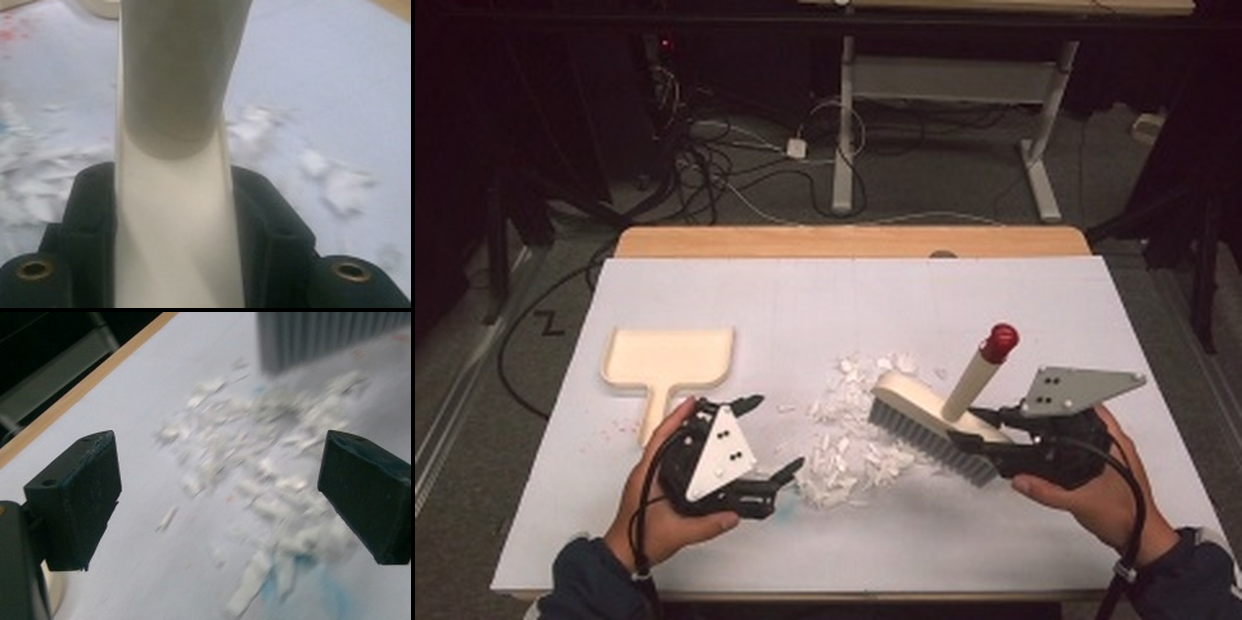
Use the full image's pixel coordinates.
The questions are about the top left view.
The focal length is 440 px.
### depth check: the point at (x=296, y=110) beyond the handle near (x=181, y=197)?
yep

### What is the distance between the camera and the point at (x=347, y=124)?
~0.344 metres

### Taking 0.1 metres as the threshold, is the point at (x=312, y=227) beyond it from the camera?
yep

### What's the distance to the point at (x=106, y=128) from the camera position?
~0.309 metres

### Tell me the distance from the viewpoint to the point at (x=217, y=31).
~0.086 metres

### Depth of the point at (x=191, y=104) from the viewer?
~0.096 metres

